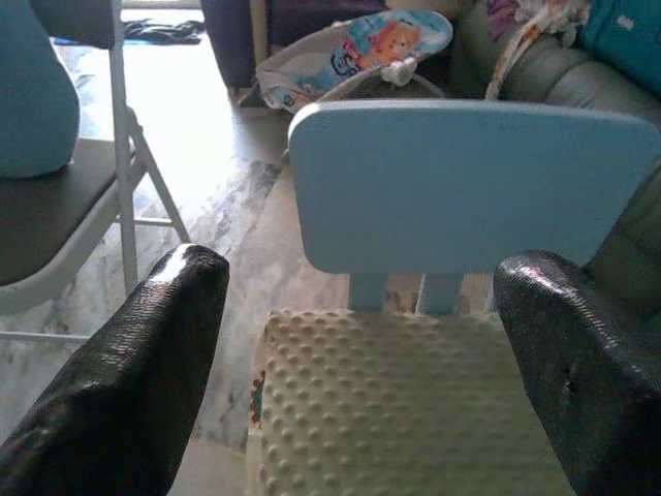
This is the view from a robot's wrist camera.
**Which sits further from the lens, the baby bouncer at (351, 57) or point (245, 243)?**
the baby bouncer at (351, 57)

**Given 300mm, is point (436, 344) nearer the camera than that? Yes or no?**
no

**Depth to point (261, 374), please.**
approx. 460mm

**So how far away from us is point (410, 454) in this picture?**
approx. 377mm

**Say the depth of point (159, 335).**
approx. 66mm

